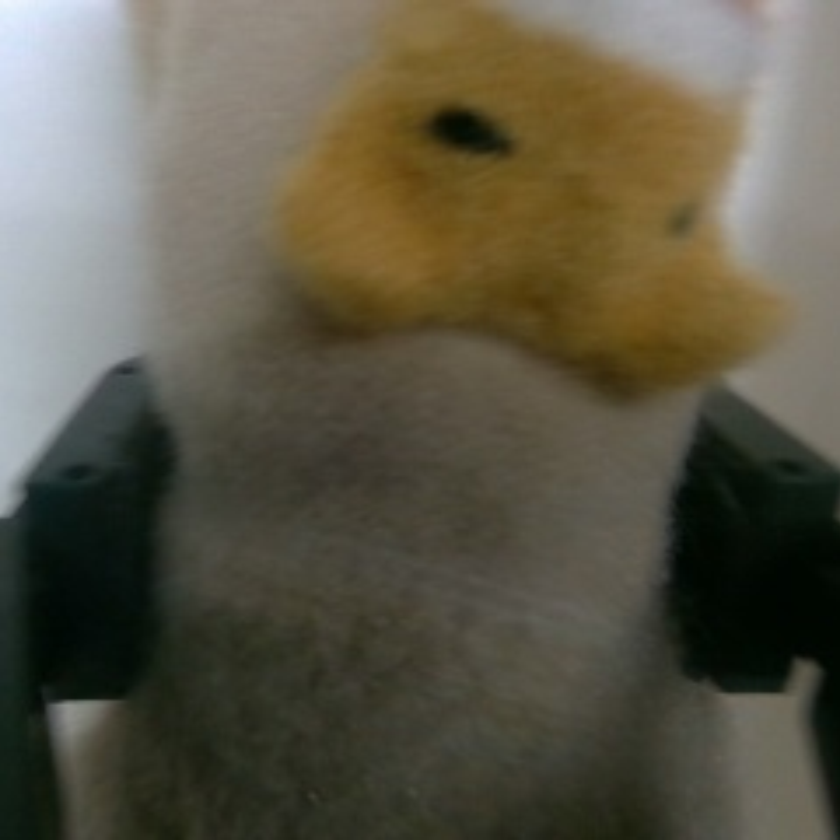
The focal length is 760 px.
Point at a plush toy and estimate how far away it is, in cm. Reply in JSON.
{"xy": [460, 306], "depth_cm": 7.1}
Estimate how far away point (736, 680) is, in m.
0.078
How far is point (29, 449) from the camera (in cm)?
11.8
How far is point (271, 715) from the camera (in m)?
0.073
